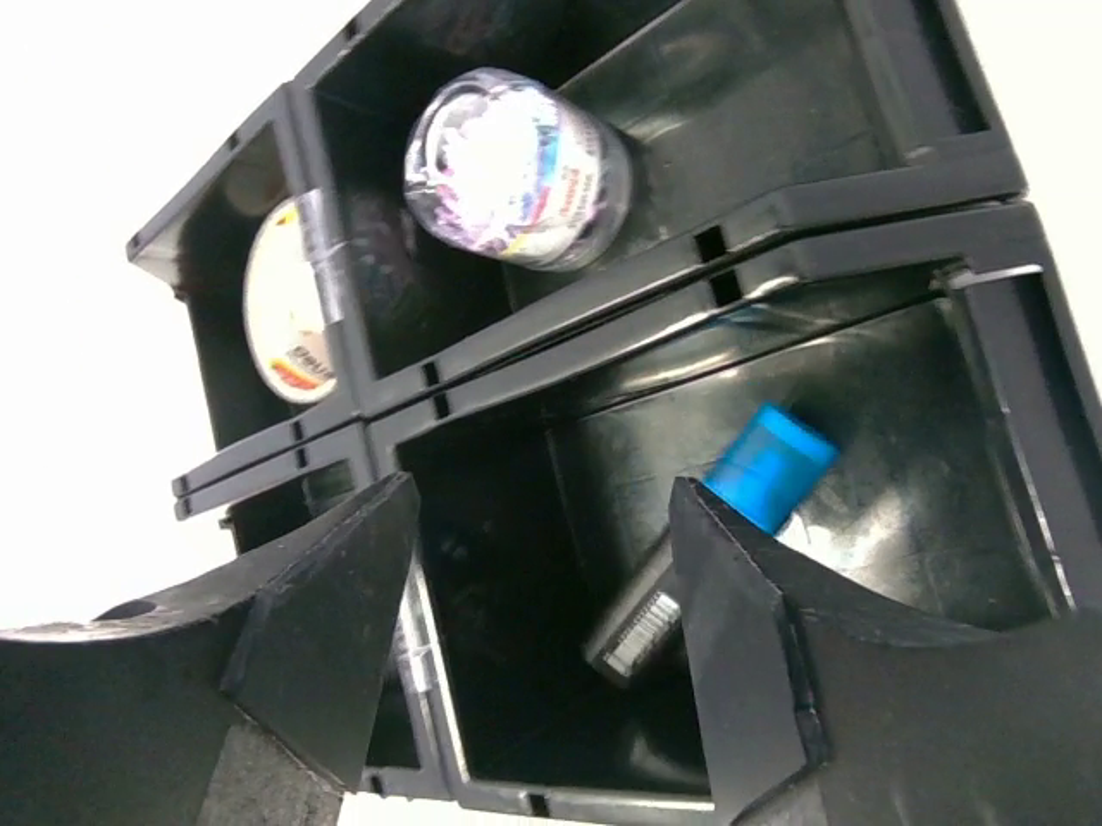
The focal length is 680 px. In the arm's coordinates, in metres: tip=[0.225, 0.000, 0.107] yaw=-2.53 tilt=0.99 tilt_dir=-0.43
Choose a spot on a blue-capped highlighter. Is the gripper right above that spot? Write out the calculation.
Blue-capped highlighter: at (767, 474)
Going straight down, the gripper lands at: (722, 452)
Gap right in the picture ≈ 0.024 m
Gap up in the picture ≈ -0.003 m
Picture right, in the arm's axes = (cos(yaw), sin(yaw)) = (cos(-2.53), sin(-2.53)) = (-0.819, -0.574)
Picture up, in the arm's axes = (-sin(yaw), cos(yaw)) = (0.574, -0.819)
Move = gap right × picture right + gap up × picture up = 0.024 × (-0.819, -0.574) + (-0.003) × (0.574, -0.819) = (-0.021, -0.011) m
New position = tip + move = (0.225, 0.000) + (-0.021, -0.011) = (0.204, -0.011) m
Distance to move = √((-0.021)² + (-0.011)²) = 0.024 m
Lined up (within 0.02 m)? 0.024 ≥ 0.02, so no
